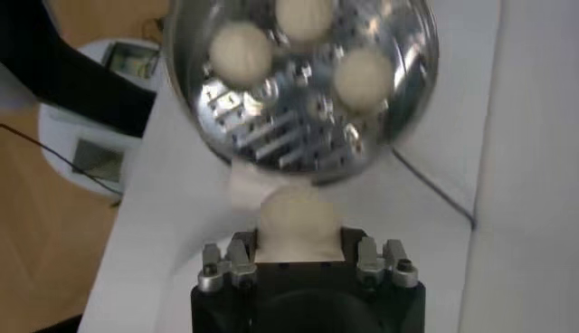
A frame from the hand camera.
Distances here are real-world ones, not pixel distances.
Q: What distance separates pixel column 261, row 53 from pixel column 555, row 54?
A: about 47.1 cm
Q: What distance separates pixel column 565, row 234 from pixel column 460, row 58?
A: about 36.3 cm
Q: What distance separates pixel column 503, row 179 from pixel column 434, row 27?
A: about 31.9 cm
